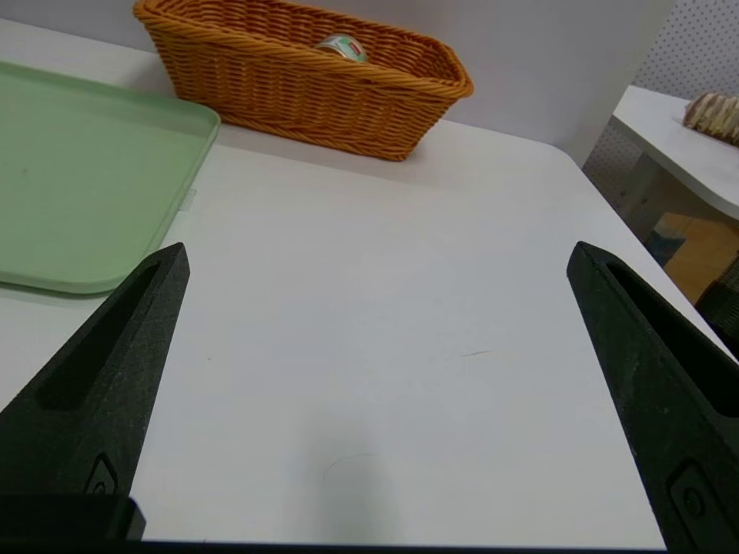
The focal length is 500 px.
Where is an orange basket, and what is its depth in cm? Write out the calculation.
Position in the image: (286, 89)
Opposite edges: (152, 37), (449, 107)
Apparent size = √((449 − 152)² + (107 − 37)²) = 305 px
True size ≈ 25.1 cm
Depth = focal length × true size ÷ apparent size = 500 × 25.1 ÷ 305 = 41.1 cm
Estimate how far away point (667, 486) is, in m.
0.08
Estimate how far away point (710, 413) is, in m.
0.07
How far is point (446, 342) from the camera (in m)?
0.29
